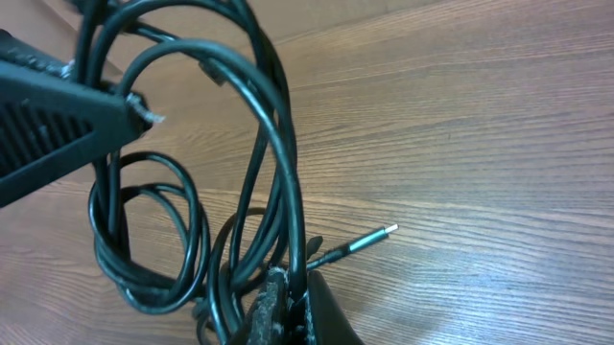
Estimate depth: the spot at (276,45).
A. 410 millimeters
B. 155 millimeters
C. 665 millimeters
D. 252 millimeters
C
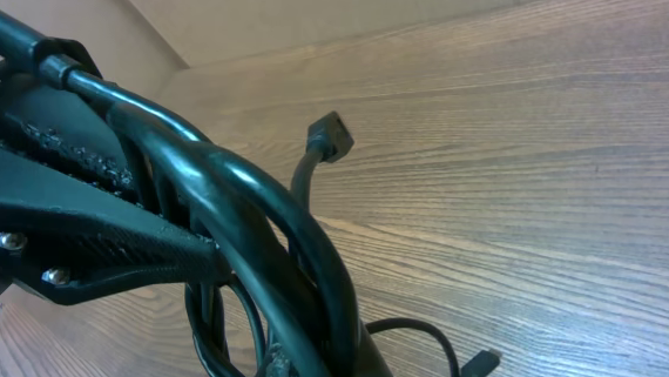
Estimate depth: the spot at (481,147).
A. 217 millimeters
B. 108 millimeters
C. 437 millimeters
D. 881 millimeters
C
